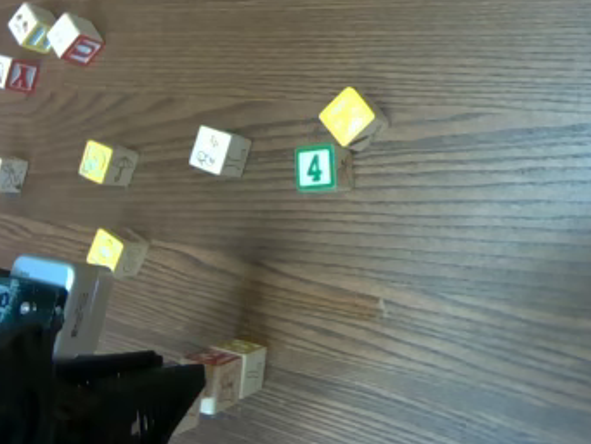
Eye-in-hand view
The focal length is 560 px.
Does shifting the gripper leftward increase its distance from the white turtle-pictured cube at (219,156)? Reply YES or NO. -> NO
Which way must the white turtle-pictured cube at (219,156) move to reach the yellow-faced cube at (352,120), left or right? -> right
